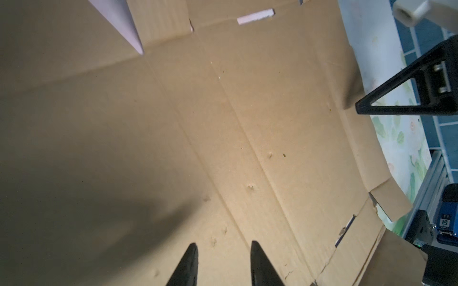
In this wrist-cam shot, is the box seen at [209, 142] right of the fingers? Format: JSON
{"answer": false}
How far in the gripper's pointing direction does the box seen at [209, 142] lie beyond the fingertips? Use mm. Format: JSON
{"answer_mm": 69}
